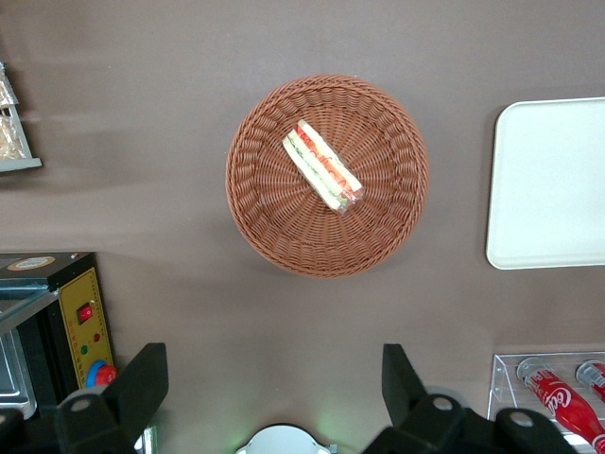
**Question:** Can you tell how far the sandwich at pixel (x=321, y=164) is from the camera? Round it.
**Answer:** 0.49 m

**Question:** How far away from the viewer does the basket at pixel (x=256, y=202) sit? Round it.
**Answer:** 0.58 m

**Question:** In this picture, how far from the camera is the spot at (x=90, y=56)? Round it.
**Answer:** 0.54 m

